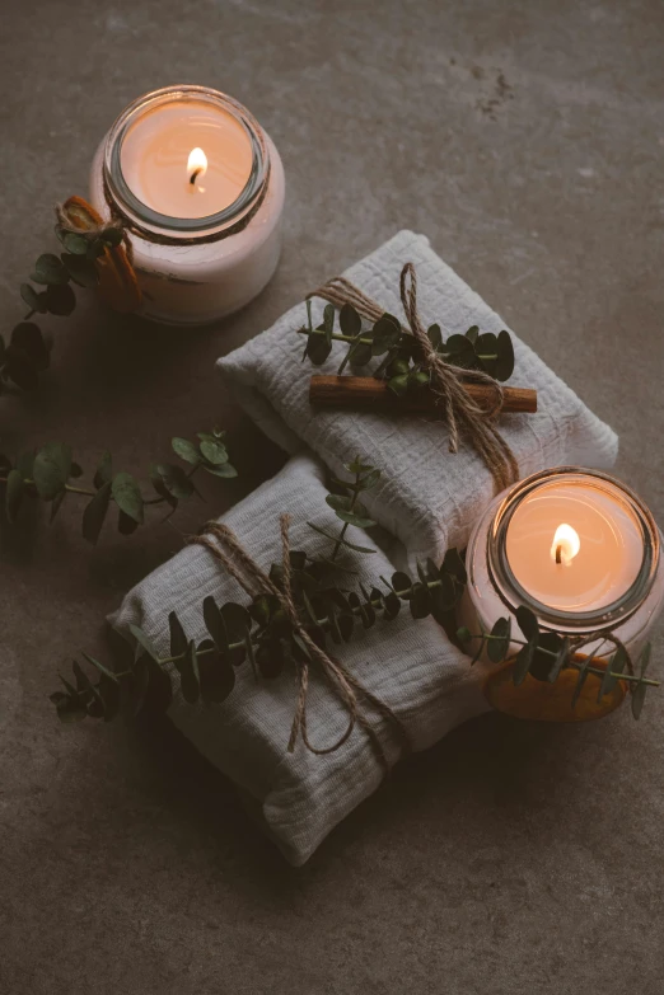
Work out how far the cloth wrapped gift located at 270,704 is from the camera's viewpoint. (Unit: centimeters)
It's roughly 63.2 centimeters from the lens.
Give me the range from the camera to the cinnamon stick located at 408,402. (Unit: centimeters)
About 64.2 centimeters.
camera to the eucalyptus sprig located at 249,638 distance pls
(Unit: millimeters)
I'd estimate 615 millimeters.
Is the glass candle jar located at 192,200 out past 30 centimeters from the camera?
Yes
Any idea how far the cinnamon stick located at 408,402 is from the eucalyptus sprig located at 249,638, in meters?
~0.107 meters
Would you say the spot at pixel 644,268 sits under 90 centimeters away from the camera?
Yes
